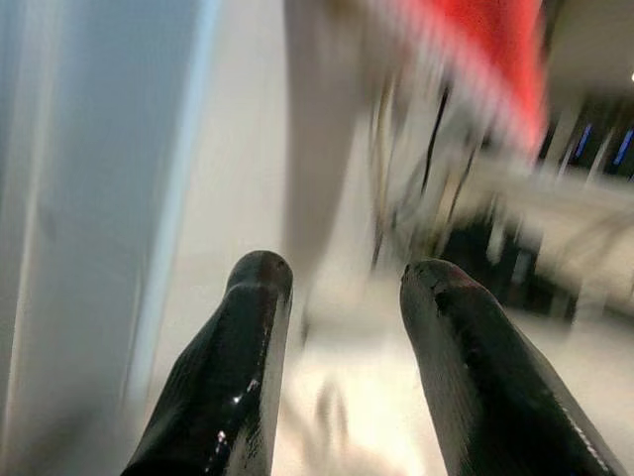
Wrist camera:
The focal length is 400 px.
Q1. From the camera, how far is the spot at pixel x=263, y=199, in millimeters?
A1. 312 mm

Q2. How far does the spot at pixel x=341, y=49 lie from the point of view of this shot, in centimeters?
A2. 33.0 cm

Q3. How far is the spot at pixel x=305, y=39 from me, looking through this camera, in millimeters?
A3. 288 mm

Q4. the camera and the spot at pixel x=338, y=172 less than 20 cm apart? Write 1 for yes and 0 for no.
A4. 0

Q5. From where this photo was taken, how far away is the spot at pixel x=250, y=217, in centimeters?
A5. 30.5 cm

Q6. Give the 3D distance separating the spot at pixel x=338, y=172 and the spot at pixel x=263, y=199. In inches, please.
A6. 4.6 in

